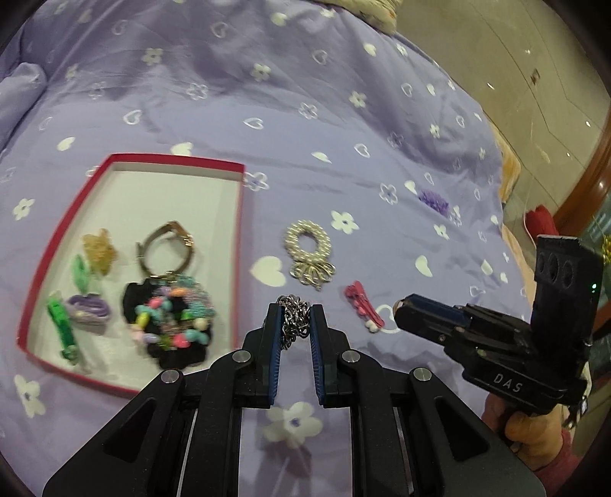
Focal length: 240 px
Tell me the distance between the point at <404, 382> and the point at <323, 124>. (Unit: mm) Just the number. 516
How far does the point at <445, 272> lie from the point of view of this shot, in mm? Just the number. 341
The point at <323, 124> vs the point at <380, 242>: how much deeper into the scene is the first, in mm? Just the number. 139
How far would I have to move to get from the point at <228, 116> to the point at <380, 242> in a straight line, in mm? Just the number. 354
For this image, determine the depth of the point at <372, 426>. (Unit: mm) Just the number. 48
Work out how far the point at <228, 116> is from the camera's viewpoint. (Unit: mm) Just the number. 381
